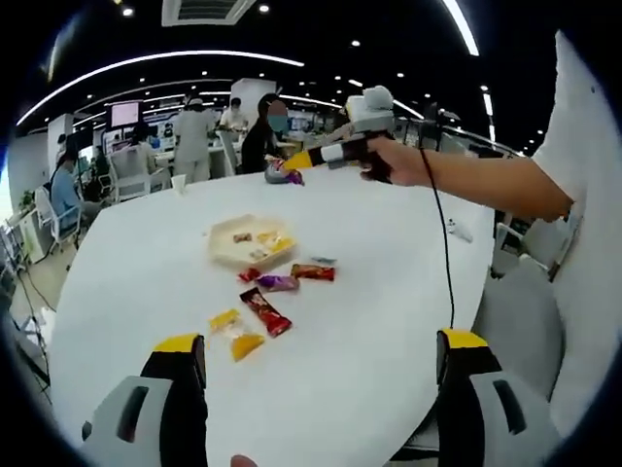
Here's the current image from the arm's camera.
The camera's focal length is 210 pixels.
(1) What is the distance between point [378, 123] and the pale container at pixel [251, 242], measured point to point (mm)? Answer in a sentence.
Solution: Point [378, 123] and the pale container at pixel [251, 242] sit about 375 mm from each other.
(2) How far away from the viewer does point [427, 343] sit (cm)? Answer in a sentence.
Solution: Point [427, 343] has a depth from the camera of 27.4 cm.
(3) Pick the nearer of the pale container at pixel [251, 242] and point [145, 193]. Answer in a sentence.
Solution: Between the pale container at pixel [251, 242] and point [145, 193], the lens is nearest to the pale container at pixel [251, 242].
